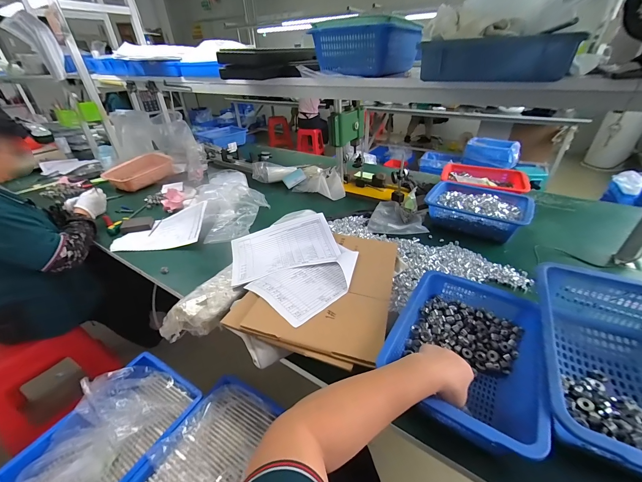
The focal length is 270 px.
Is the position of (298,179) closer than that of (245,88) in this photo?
No

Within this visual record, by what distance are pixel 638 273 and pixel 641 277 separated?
0.43 inches

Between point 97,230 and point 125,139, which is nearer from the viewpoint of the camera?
point 97,230

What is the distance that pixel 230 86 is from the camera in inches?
35.37

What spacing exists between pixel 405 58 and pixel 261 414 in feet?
3.241

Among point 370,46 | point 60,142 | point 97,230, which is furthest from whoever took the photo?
point 60,142

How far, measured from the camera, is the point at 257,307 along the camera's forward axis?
57.3 centimetres

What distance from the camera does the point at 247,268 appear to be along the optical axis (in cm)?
72.8

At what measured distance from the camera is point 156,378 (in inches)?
34.46

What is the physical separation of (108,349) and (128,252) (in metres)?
0.653

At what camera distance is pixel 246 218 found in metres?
1.006

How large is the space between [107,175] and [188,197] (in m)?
0.459

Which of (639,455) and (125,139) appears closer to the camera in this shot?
(639,455)

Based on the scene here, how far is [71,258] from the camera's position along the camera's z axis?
2.763 feet

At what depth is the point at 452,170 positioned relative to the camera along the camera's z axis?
50.04 inches

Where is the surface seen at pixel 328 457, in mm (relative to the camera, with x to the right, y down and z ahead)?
(9, 237, 300)

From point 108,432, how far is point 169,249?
1.606 ft

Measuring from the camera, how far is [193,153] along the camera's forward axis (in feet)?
4.389

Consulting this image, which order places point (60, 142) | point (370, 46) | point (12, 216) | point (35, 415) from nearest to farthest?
1. point (370, 46)
2. point (12, 216)
3. point (35, 415)
4. point (60, 142)

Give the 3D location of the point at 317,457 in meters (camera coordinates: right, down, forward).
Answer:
(-0.004, 0.220, 0.278)

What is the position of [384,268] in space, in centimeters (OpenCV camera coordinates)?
(16.5, 7.1, 71.4)

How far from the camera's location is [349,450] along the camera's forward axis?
313mm

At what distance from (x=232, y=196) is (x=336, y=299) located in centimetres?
71.1
